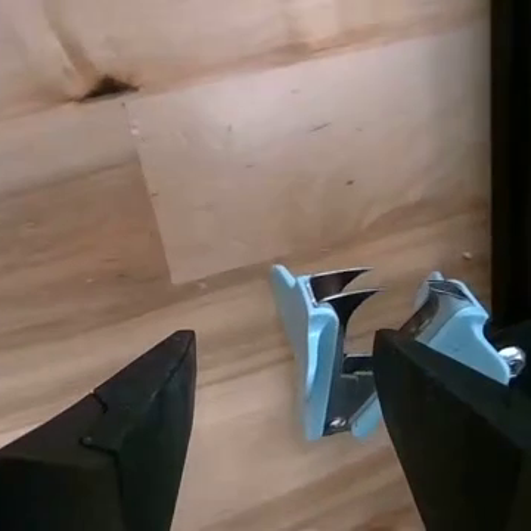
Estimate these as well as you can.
Question: Determine if the pale-blue staple remover at column 357, row 362 is positioned left of the end effector. Answer yes or no.
Answer: No.

Question: what's the forward distance to the pale-blue staple remover at column 357, row 362 from the fingertips along the gripper's pointing direction
Reply in plain English.
Answer: 2.4 cm in the pointing direction.

